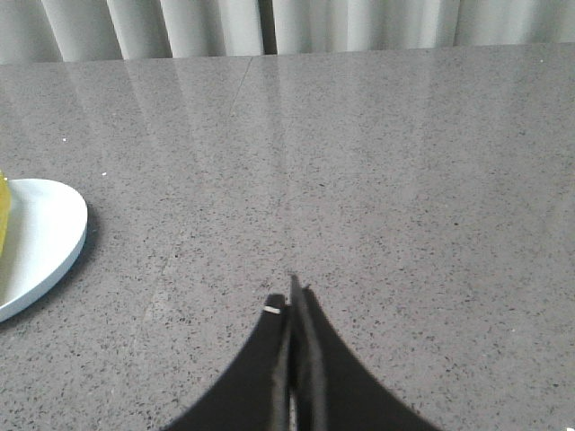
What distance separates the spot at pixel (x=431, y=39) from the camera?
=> 68.1 cm
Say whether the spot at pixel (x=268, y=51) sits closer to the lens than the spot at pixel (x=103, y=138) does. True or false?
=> false
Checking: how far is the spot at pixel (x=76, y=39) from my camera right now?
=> 75.5 cm
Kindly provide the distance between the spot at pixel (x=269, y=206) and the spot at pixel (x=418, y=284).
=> 15.1 cm
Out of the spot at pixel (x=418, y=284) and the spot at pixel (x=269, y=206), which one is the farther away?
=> the spot at pixel (x=269, y=206)
